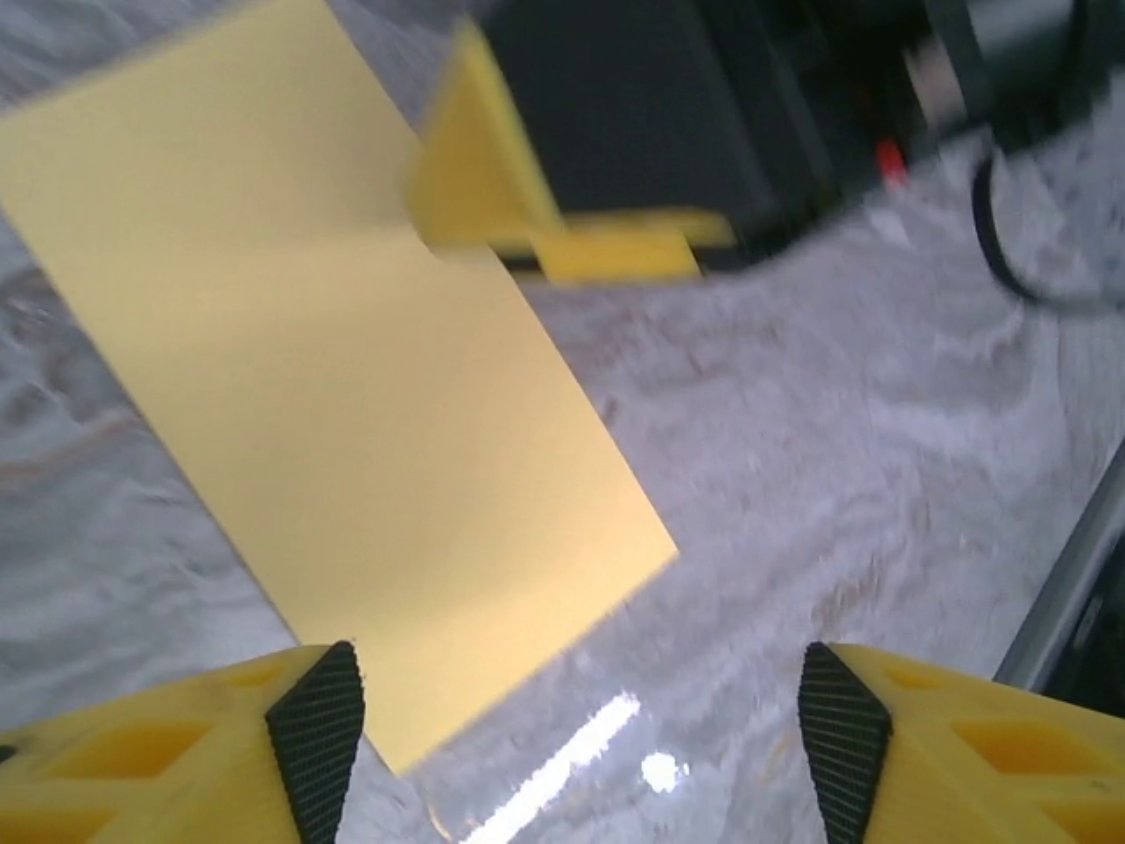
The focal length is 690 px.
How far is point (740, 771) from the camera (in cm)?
23.1
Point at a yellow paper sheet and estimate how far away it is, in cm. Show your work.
Location: (361, 396)
Endpoints: (134, 61), (541, 663)
Span in pixels = √((541 − 134)² + (663 − 61)²) = 727 px
Physical span ≈ 20.8 cm
Distance from the camera = focal length × physical span / span in pixels = 690 × 20.8 / 727 = 19.7 cm
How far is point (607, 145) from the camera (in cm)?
11.4
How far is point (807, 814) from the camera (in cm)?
24.0
